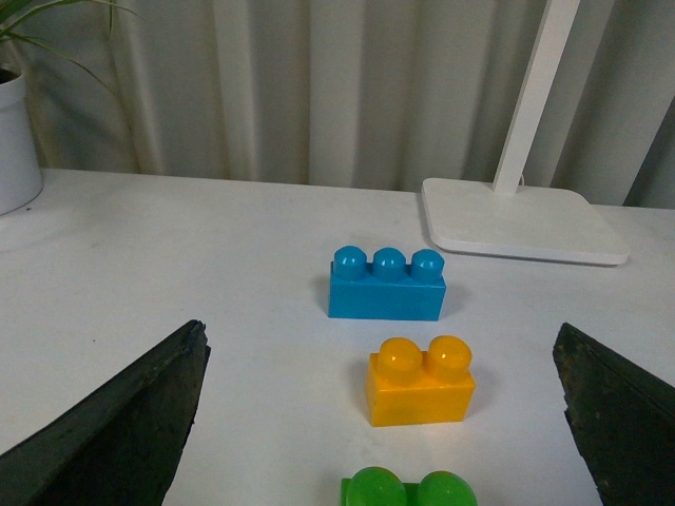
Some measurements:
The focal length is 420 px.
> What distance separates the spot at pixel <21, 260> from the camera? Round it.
42 cm
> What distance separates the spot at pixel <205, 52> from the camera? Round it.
58 cm
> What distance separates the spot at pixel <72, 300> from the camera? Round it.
38 cm
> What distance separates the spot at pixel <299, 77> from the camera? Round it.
60 cm
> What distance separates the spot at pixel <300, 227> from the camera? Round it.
51 cm
